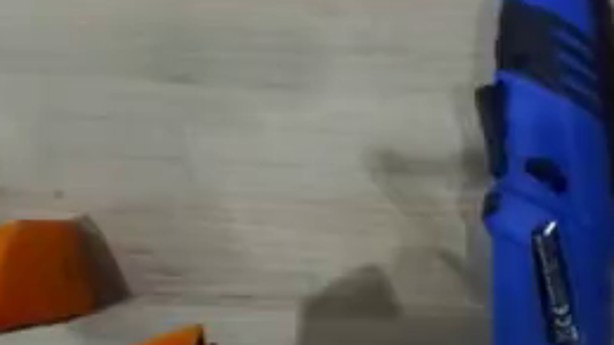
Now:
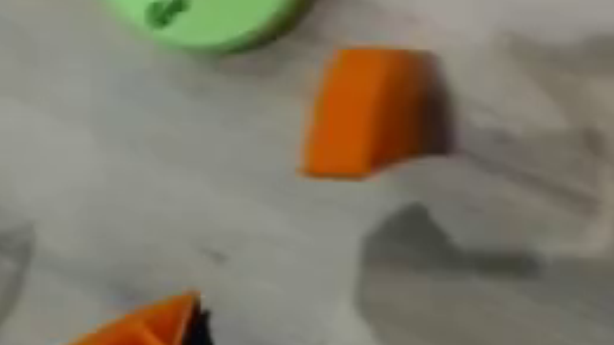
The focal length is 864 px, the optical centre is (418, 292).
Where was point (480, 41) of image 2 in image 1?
[123, 194]
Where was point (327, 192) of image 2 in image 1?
out of view
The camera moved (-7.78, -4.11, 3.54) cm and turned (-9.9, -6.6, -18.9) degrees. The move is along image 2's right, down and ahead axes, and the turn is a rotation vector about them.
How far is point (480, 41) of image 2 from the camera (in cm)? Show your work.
In image 1: (123, 194)
Lens distortion: small
Corrected for the turn = (123, 194) rotated by (9.9, 6.6, 18.9) degrees = (291, -31)
Shift in x = 291 − 480 = -189 px
Pixels from centre = 291 − 418 = -127 px
Depth = (focal length × move right − pixels from centre × move ahead) / shift = (864 × (-7.78) − (-127) × 3.54) / (-189) = (-6721.92 − (-449.58)) / (-189) = -6272.34 / (-189) = 33.2 cm
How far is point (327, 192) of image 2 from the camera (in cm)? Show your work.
In image 1: out of view, so can't triangulate
Depth by eye ≈ 34.7 cm
